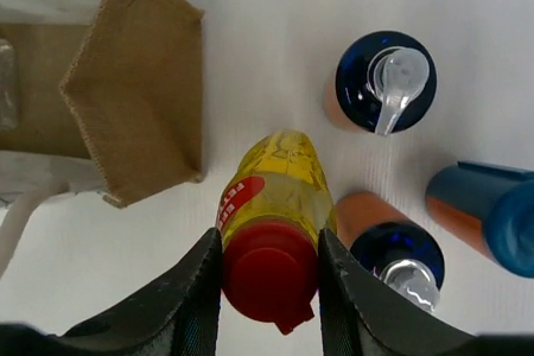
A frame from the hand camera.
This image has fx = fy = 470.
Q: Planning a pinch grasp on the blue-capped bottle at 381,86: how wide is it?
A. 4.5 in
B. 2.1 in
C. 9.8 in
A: B
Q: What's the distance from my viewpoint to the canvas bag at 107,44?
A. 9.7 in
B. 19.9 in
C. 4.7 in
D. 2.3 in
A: A
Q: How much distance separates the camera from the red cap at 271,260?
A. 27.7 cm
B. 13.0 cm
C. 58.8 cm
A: B
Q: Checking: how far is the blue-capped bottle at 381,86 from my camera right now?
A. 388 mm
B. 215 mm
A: B
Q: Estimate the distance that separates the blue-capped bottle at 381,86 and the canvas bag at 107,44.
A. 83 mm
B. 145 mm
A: B
